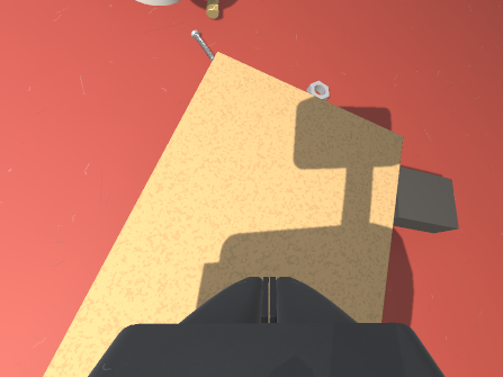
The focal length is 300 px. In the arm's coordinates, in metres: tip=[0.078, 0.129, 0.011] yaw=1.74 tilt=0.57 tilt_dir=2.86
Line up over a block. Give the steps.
Block: pixel (424, 203)
Spot straight below the gripper: (258, 285)
Gap right in the picture ≈ 0.157 m
Gap up in the picture ≈ 0.064 m
Picture right, in the arm's axes = (cos(yaw), sin(yaw)) = (cos(1.74), sin(1.74)) = (-0.168, 0.986)
Picture up, in the arm's axes = (-sin(yaw), cos(yaw)) = (-0.986, -0.168)
Move = gap right × picture right + gap up × picture up = 0.157 × (-0.168, 0.986) + 0.064 × (-0.986, -0.168) = (-0.089, 0.144) m
Goal = tip + move = (0.078, 0.129) + (-0.089, 0.144) = (-0.011, 0.273) m
Length of the move = √((-0.089)² + 0.144²) = 0.169 m
Already lined up (within 0.02 m)? 0.169 ≥ 0.02, so no
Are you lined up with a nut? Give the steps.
Nut: pixel (319, 89)
Spot straight below the gripper: (258, 285)
Gap right in the picture ≈ 0.076 m
Gap up in the picture ≈ 0.182 m
Picture right, in the arm's axes = (cos(yaw), sin(yaw)) = (cos(1.74), sin(1.74)) = (-0.168, 0.986)
Picture up, in the arm's axes = (-sin(yaw), cos(yaw)) = (-0.986, -0.168)
Move = gap right × picture right + gap up × picture up = 0.076 × (-0.168, 0.986) + 0.182 × (-0.986, -0.168) = (-0.192, 0.044) m
Goal = tip + move = (0.078, 0.129) + (-0.192, 0.044) = (-0.114, 0.173) m
Length of the move = √((-0.192)² + 0.044²) = 0.197 m
Lined up (within 0.02 m)? 0.197 ≥ 0.02, so no
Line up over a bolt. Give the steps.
Bolt: pixel (201, 44)
Spot straight below the gripper: (258, 285)
Gap right in the picture ≈ -0.043 m
Gap up in the picture ≈ 0.206 m
Picture right, in the arm's axes = (cos(yaw), sin(yaw)) = (cos(1.74), sin(1.74)) = (-0.168, 0.986)
Picture up, in the arm's axes = (-sin(yaw), cos(yaw)) = (-0.986, -0.168)
Move = gap right × picture right + gap up × picture up = -0.043 × (-0.168, 0.986) + 0.206 × (-0.986, -0.168) = (-0.196, -0.077) m
Goal = tip + move = (0.078, 0.129) + (-0.196, -0.077) = (-0.118, 0.052) m
Length of the move = √((-0.196)² + (-0.077)²) = 0.211 m
Already lined up (within 0.02 m)? 0.211 ≥ 0.02, so no
